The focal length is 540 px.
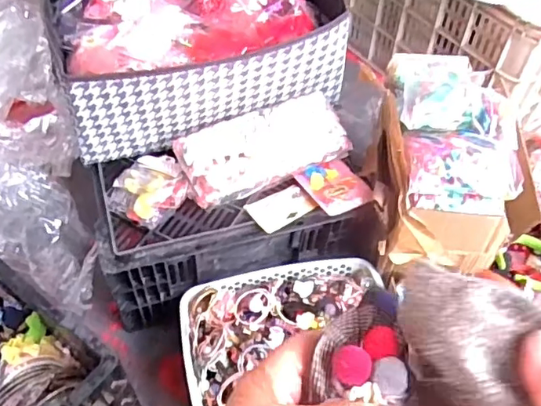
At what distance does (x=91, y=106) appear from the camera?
690 millimetres

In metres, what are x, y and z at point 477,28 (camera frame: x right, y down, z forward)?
(0.378, -0.318, 0.992)

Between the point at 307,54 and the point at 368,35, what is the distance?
539 millimetres

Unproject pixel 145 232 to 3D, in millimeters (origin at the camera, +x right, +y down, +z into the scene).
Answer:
(-168, 39, 731)

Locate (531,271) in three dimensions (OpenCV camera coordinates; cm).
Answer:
(43.3, 11.4, 90.3)

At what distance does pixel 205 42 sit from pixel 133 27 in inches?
3.82

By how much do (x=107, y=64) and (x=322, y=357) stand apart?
0.531 m

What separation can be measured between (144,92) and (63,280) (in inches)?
13.73

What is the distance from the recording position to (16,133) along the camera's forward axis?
3.412ft

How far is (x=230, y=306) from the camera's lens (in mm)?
768

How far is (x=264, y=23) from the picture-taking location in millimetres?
770

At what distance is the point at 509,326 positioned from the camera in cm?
25.9

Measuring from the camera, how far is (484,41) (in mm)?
996

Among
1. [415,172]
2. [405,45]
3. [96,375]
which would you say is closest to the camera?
[96,375]

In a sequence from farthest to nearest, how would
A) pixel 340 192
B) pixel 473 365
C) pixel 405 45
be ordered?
pixel 405 45 → pixel 340 192 → pixel 473 365

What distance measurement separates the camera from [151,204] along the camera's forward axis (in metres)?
0.717

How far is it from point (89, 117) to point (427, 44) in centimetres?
71.1

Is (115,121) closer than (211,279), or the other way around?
(115,121)

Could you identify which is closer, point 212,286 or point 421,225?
point 421,225

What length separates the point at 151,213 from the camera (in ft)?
2.340

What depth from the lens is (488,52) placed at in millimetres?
998

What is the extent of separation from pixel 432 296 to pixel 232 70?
0.495m

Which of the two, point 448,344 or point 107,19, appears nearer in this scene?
point 448,344
